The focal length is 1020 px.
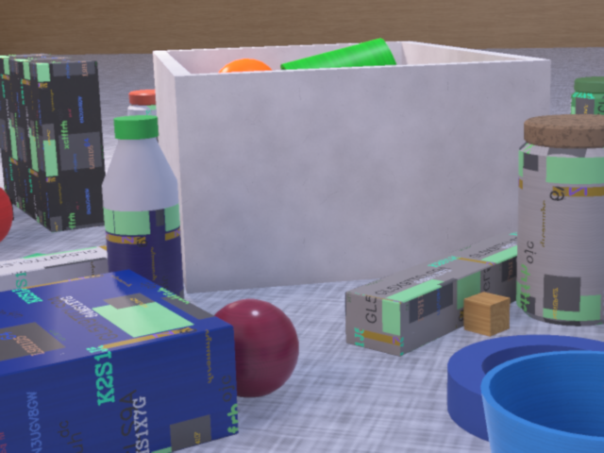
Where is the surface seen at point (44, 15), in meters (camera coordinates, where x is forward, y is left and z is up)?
(4.555, 1.154, 0.946)

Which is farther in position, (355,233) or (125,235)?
(355,233)

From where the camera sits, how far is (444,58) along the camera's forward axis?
1.031 m

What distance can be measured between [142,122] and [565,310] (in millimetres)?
312

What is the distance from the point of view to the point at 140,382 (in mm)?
502

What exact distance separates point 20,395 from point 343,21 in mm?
3821

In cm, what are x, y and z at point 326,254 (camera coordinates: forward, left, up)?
(81.3, -1.9, -2.2)

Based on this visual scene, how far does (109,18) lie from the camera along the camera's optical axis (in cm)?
446.6

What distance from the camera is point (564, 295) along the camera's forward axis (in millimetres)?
685

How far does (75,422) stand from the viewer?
48.7cm

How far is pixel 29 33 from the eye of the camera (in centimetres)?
459.6

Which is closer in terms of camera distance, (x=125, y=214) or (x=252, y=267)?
(x=125, y=214)

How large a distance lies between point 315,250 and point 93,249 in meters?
0.174

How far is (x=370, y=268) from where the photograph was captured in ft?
2.697

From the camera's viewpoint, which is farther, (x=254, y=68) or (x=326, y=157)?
(x=254, y=68)

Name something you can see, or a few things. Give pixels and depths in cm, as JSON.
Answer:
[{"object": "box", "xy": [53, 139], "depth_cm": 100.9}, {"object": "cube", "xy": [486, 314], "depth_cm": 67.7}]

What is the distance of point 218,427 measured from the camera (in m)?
0.531

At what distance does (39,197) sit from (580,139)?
1.969 ft
